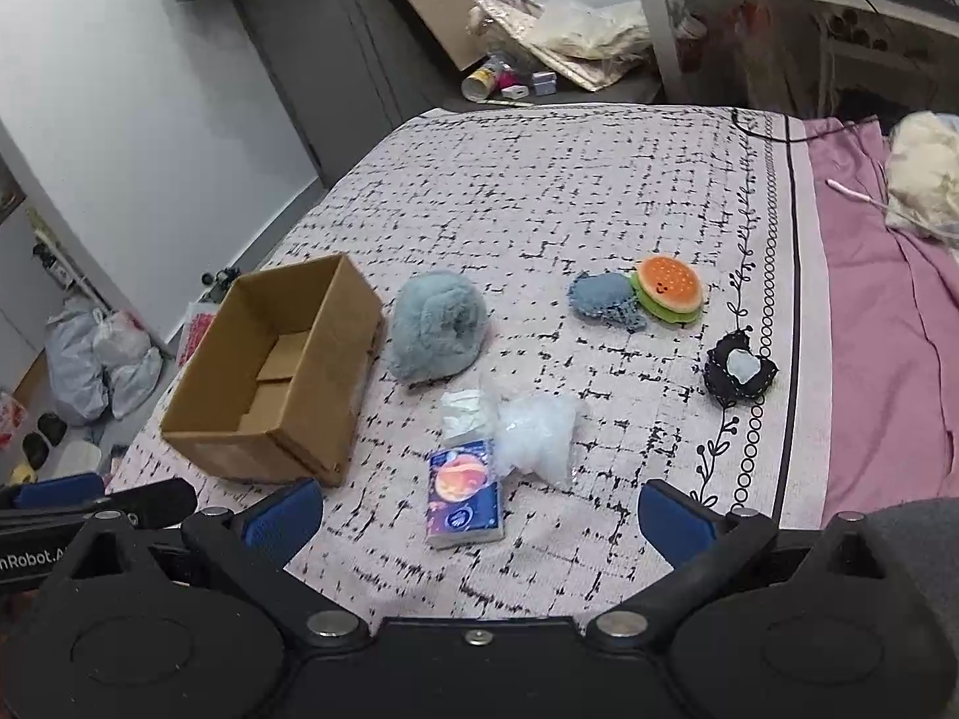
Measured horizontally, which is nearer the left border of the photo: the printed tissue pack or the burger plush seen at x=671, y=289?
the printed tissue pack
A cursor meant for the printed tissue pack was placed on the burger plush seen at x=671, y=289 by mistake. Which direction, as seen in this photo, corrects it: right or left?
left
